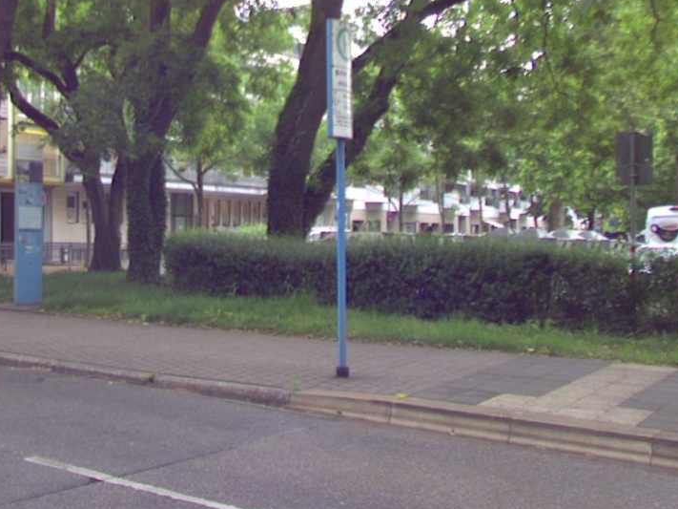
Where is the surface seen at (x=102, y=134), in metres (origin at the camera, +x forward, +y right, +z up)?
(16.43, -4.17, 2.07)

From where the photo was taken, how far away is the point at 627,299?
46.7 ft

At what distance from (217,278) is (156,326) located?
371 centimetres

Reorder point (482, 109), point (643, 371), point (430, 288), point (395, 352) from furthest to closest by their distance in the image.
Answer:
point (482, 109), point (430, 288), point (395, 352), point (643, 371)

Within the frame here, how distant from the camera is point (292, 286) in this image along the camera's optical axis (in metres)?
16.1

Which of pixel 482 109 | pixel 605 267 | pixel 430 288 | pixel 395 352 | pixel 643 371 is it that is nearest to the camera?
pixel 643 371

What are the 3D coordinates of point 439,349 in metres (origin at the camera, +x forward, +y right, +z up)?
(11.66, 1.10, -1.05)

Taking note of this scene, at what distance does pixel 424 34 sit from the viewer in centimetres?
1852

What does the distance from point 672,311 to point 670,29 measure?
1379 cm

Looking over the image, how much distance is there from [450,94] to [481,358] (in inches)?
425

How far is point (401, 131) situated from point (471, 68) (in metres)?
2.00

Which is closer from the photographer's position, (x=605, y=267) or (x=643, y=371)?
(x=643, y=371)

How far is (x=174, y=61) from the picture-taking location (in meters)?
18.6

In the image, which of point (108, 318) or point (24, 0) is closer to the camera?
point (108, 318)

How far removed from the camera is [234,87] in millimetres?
19307

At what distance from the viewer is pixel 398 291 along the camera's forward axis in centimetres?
1531

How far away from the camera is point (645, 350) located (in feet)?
38.6

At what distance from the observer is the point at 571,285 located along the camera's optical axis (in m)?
15.2

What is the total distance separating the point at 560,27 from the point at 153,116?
11.4 m

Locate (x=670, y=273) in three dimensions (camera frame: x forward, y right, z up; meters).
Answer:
(13.74, 4.20, -0.21)

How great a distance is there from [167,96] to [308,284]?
4.83 meters

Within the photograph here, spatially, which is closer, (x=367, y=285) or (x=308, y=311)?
(x=308, y=311)

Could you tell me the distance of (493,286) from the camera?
14.6m
